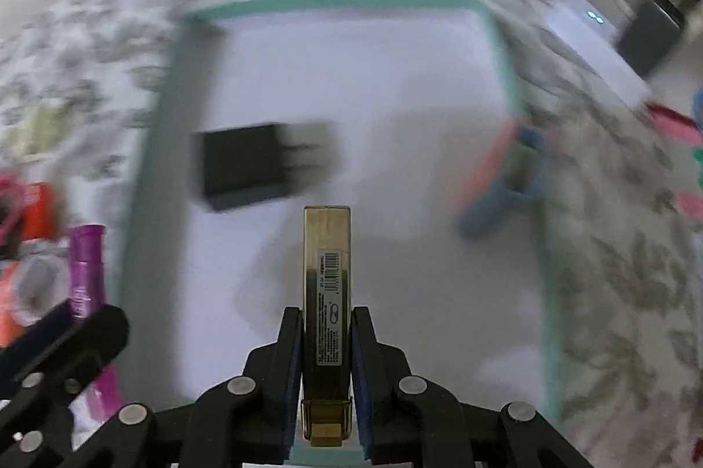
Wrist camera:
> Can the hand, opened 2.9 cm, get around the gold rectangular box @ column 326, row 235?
yes
